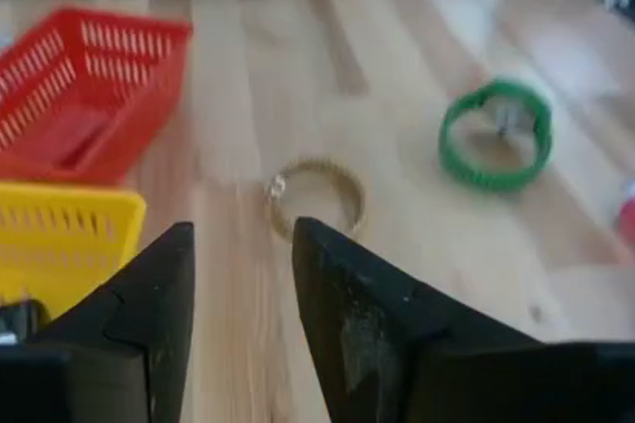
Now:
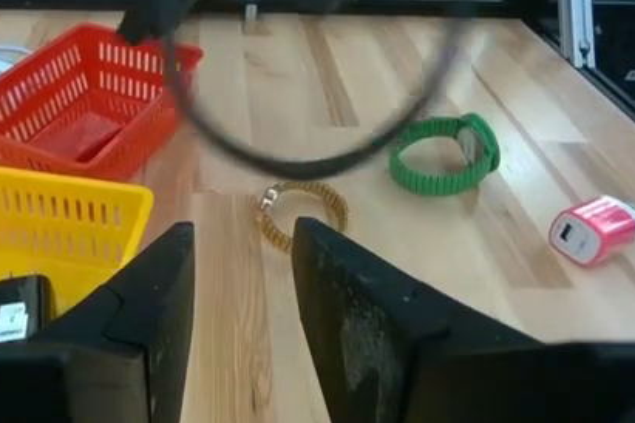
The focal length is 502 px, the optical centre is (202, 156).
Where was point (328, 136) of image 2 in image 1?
[337, 109]
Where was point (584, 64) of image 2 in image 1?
[617, 2]
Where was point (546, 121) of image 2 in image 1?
[579, 73]
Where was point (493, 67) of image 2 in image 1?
[515, 12]
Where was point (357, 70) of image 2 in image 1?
[365, 29]
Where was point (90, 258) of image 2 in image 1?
[86, 270]
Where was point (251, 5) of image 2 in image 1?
out of view
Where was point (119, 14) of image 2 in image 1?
out of view
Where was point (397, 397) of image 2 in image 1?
on the gripper
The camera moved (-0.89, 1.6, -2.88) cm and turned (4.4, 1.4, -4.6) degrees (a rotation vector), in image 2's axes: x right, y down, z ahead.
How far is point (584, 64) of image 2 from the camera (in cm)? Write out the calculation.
Match in image 1: (617, 2)
Lens distortion: too large to triangulate
Estimated depth ≈ 47.6 cm
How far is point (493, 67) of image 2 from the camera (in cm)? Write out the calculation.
Match in image 1: (515, 12)
Lens distortion: small
Without the rotation = (515, 12) rotated by (-4.4, -1.4, 4.6) degrees = (502, 79)
Parallax in y = 79 − 67 = 12 px
Pixels from centre = 79 − 156 = -77 px
Depth = (focal length × move down − pixels from centre × move ahead) / parallax = (502 × 1.6 − (-77) × (-2.88)) / 12 = (803.2 − 221.76) / 12 = 581.44 / 12 = 48.5 cm
